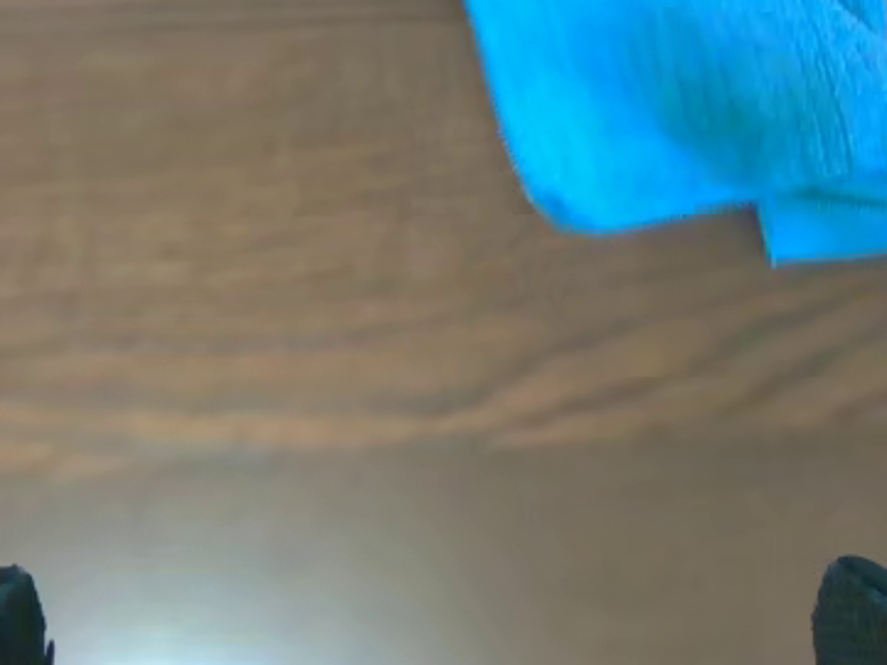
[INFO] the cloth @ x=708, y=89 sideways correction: 11.4 cm right.
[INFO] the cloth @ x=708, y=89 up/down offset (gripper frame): 2.9 cm up.
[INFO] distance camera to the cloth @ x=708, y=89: 31.2 cm.
